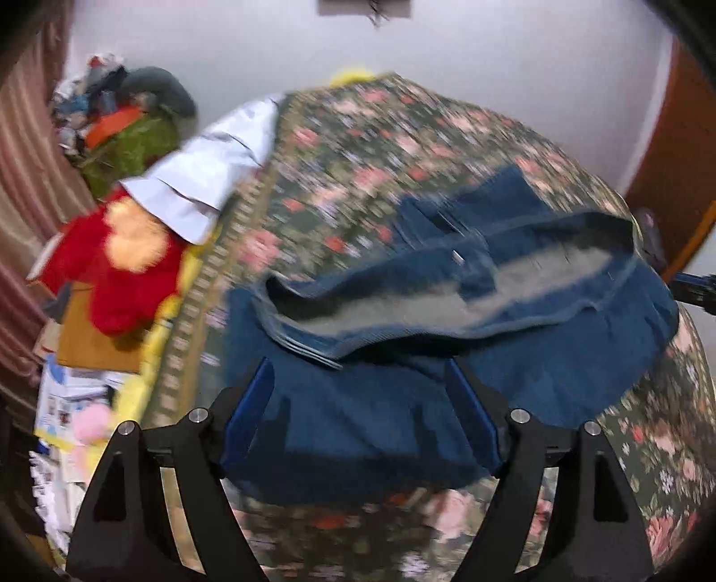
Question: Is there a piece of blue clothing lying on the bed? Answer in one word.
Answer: Yes

Question: What's the depth to the white cloth located at (210, 179)?
Answer: 385 millimeters

Question: Of the floral bedspread located at (358, 148) and point (229, 335), which one is farther from the camera?
Answer: The floral bedspread located at (358, 148)

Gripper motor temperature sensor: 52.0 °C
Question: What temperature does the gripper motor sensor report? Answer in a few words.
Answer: 52.0 °C

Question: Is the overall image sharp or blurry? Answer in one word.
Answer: Blurry

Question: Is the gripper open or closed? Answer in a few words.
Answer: It is open

Question: What distance is point (499, 182) from the camera at?
Answer: 267 millimeters

Question: So how far is the white cloth located at (210, 179) from the floral bedspread located at (358, 148)?
Answer: 258 millimeters

